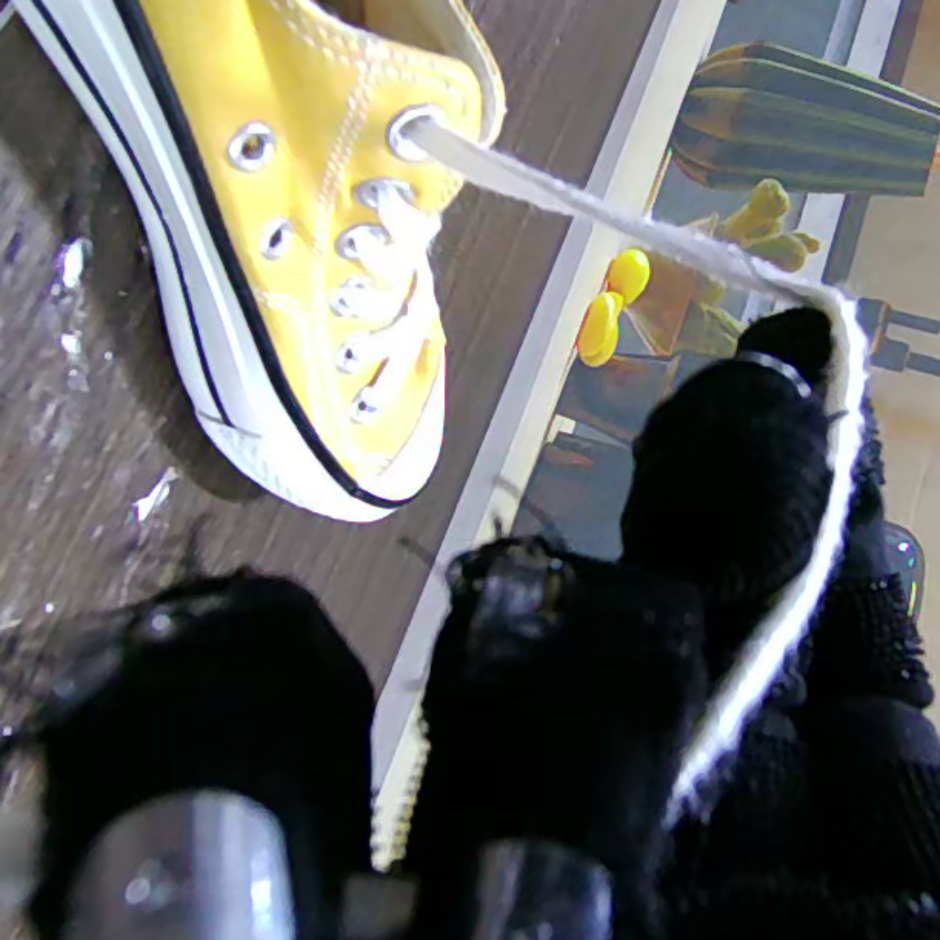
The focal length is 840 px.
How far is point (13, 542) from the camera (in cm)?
18.4
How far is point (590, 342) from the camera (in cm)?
58.2
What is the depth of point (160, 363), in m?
0.215
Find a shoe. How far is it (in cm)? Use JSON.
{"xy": [300, 182], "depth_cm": 16.5}
